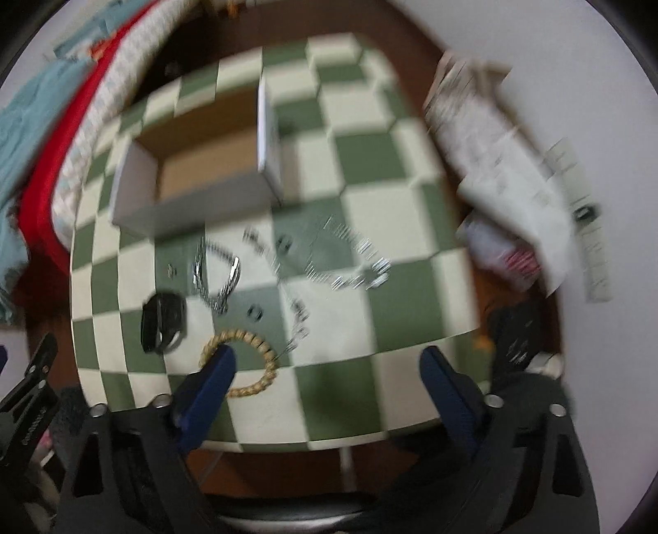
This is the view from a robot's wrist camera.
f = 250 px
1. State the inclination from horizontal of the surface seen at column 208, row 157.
1 deg.
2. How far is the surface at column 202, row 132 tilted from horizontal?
86 deg.
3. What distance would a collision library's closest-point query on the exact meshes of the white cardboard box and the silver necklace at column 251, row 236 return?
0.5 inches.
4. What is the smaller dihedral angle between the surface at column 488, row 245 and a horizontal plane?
60 deg.
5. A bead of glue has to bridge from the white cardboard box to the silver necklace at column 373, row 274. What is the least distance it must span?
1.7 inches.
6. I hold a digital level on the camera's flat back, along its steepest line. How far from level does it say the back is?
10 deg.
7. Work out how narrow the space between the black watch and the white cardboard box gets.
2.5 inches.
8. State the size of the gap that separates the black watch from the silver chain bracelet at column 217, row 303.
0.6 inches.
